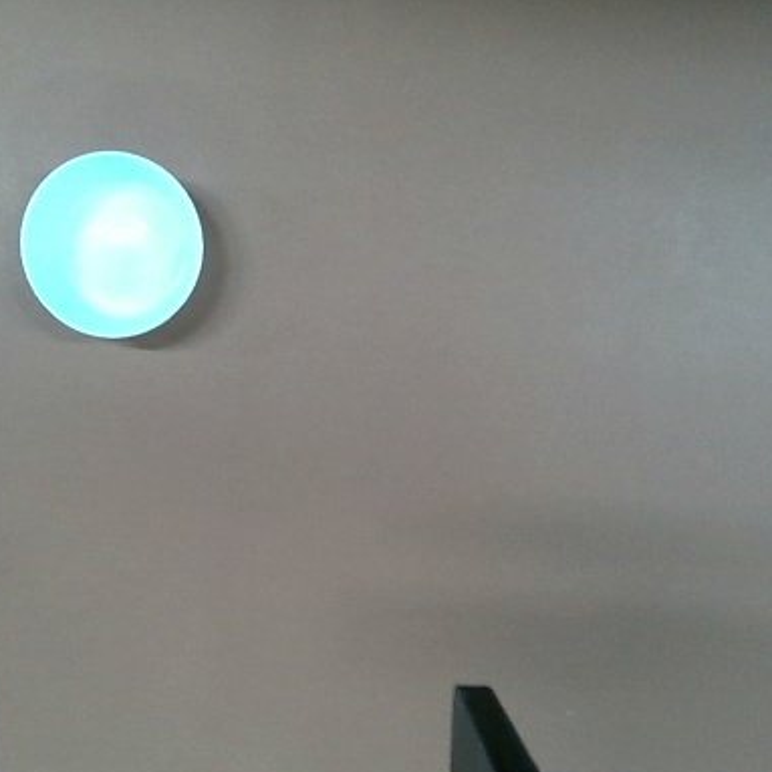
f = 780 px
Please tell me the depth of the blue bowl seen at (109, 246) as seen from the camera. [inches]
Roughly 21.4 inches from the viewpoint.
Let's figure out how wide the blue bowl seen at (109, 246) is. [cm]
Around 12.1 centimetres, I'd say.
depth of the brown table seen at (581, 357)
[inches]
Estimated at 21.8 inches.
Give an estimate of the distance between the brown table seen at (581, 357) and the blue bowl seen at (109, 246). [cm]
The distance is about 34.2 centimetres.
